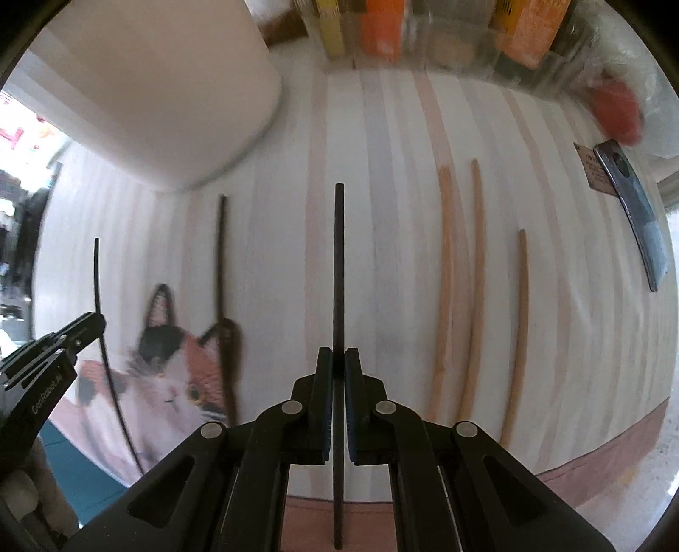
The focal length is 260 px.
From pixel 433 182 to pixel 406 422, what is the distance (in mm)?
150

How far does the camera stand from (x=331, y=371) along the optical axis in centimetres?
10.4

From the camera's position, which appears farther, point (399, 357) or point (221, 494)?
point (399, 357)

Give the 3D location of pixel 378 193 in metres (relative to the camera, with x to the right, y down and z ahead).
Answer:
(0.025, -0.064, 0.163)

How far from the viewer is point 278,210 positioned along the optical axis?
0.554 ft

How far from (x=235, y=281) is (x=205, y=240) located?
0.136 ft

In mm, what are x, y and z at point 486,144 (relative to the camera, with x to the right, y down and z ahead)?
(109, -110, 153)

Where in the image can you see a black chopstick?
(338,263)

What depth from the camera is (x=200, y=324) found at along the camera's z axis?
0.584 ft

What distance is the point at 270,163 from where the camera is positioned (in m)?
0.165

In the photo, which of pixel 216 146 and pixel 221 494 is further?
pixel 216 146

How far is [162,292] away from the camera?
0.182 meters

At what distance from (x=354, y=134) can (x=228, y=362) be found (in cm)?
18.5

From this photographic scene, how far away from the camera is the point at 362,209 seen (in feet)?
0.541

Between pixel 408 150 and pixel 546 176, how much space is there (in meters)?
0.121

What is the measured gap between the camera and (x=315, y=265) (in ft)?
0.552

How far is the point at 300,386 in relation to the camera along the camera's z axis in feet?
0.310
